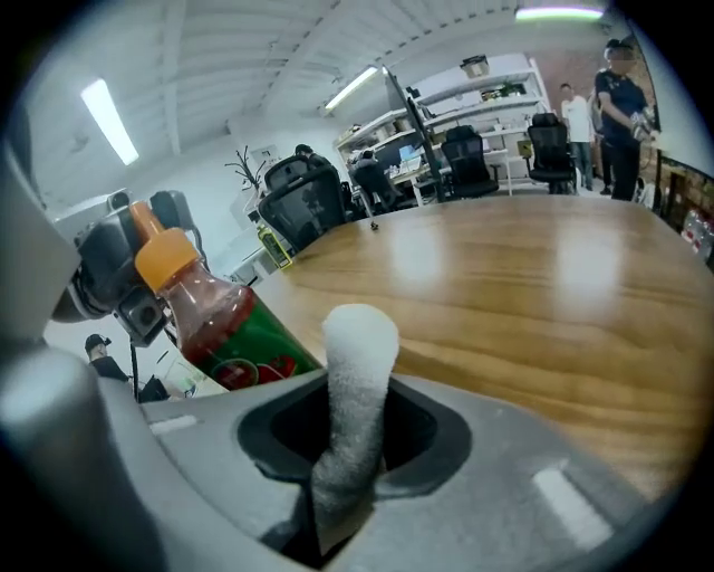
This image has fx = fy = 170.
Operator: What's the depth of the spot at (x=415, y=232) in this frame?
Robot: about 31.7cm
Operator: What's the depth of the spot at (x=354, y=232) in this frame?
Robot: about 51.0cm
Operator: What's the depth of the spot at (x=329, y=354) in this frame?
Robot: about 8.5cm
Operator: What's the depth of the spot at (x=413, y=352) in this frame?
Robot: about 12.9cm
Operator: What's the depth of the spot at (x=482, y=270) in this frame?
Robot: about 16.2cm
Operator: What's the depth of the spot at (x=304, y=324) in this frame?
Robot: about 22.7cm
